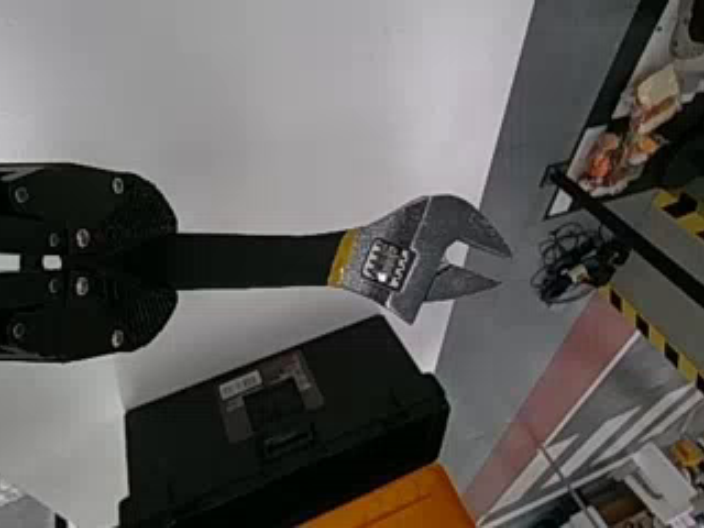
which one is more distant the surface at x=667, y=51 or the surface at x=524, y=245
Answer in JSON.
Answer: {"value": "surface at x=524, y=245"}
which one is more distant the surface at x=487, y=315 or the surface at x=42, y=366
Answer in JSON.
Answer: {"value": "surface at x=487, y=315"}
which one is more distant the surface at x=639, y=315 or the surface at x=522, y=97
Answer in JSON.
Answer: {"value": "surface at x=639, y=315"}
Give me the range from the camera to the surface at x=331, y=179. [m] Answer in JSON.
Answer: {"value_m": 0.43}
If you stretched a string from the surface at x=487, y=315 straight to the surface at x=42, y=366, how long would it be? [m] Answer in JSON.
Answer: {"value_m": 2.27}
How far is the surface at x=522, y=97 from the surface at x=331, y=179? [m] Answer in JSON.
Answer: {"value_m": 1.28}
